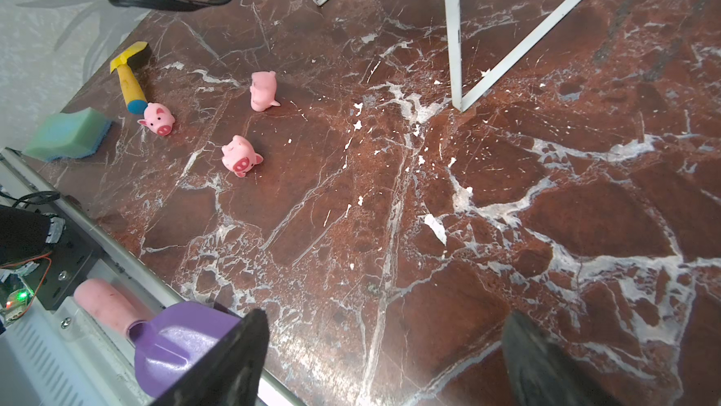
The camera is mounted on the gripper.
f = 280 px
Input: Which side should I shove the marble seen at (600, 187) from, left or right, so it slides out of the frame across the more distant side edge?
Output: Right
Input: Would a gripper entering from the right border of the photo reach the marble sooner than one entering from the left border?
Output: Yes
